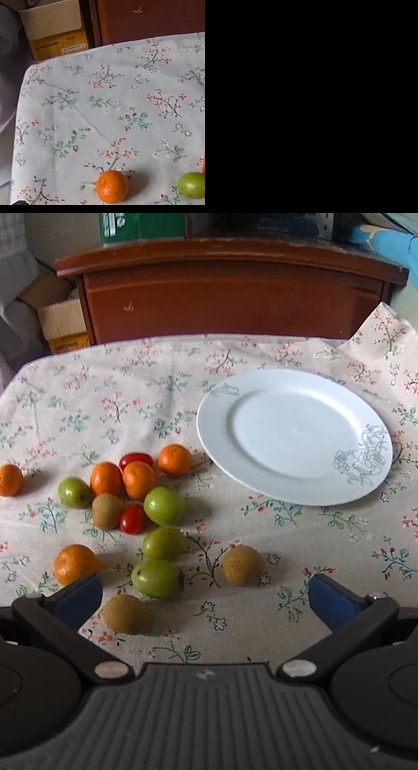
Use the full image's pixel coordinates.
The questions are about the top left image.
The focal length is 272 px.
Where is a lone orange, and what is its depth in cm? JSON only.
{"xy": [112, 186], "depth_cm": 25.7}
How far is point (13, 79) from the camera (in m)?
0.56
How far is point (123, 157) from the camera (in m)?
0.31
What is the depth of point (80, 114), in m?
0.36
